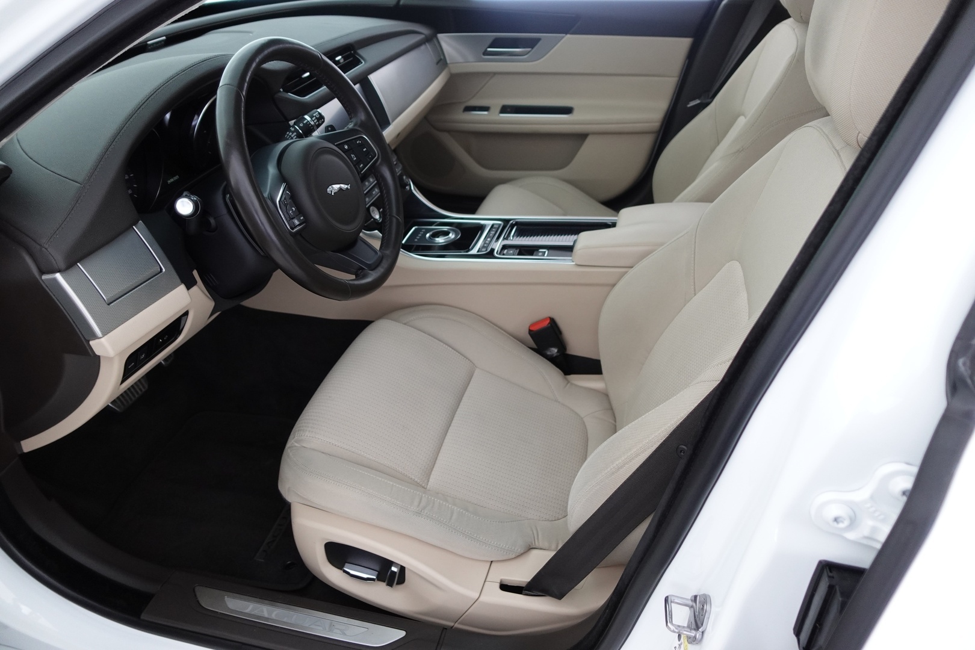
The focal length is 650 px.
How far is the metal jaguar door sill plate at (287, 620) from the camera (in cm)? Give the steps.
Edge pixels: (196, 596), (395, 641)
Real size ≈ 28.9 cm
Apparent size = sqrt((395 - 196)^2 + (641 - 596)^2) = 204 px
Depth = focal length * real size / apparent size = 650 * 28.9 / 204 = 92.1 cm
